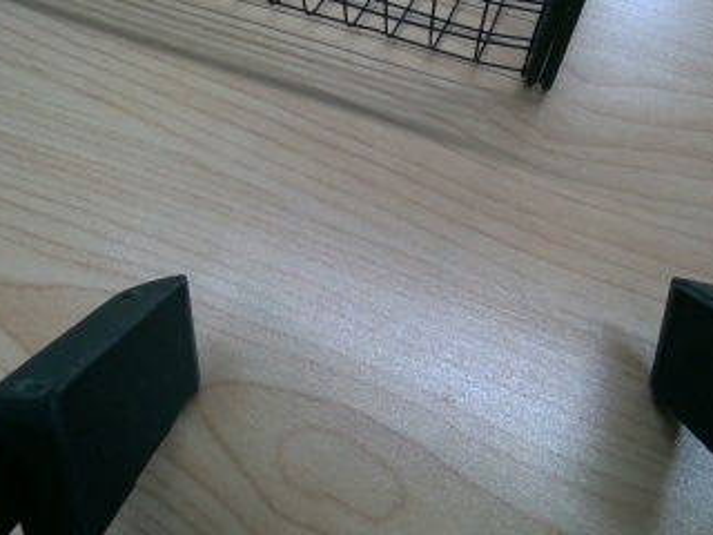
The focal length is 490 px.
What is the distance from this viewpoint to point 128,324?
6.8 centimetres

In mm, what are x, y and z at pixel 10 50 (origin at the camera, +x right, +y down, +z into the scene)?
(-104, -65, 150)

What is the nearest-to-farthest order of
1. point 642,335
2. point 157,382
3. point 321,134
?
point 157,382
point 642,335
point 321,134

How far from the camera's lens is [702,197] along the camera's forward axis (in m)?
0.116

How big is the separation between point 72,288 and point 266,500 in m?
0.066

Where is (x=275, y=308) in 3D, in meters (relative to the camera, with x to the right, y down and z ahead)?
(-0.018, 0.009, 0.109)

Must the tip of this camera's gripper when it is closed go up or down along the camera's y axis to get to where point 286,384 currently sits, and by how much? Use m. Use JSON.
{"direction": "down", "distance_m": 0.018}

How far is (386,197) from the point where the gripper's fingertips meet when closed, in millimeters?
26

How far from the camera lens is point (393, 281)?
0.361 ft

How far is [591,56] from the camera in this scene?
0.457ft

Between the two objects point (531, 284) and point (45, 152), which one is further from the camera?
point (45, 152)

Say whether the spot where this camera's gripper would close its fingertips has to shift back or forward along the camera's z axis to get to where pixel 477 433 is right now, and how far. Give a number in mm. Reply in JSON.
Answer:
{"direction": "back", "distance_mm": 18}

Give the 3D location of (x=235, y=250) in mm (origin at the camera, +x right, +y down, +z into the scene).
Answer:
(-28, -4, 116)

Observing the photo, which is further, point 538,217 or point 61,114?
point 61,114

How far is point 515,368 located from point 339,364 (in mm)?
37

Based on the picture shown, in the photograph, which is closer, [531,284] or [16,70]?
[531,284]

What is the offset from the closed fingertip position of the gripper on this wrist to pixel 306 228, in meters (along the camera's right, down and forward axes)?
(-0.026, -0.016, 0.006)

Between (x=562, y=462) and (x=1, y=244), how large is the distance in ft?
0.443

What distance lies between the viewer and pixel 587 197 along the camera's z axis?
117 mm

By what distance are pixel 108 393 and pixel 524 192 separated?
99mm

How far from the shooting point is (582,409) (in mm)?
95

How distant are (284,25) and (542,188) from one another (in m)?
0.094

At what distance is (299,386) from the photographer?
0.100 m

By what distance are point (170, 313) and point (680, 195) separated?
119 millimetres

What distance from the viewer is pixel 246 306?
4.30 inches

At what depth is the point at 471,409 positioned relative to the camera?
96mm

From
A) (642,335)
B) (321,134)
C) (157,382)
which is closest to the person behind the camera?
(157,382)
